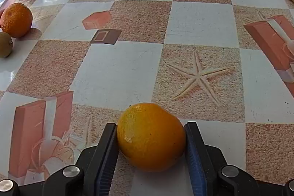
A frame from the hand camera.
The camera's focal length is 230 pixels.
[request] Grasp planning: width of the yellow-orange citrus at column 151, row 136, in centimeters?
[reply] approx. 3.3 centimeters
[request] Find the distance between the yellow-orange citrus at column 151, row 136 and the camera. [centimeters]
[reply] approx. 10.0 centimeters
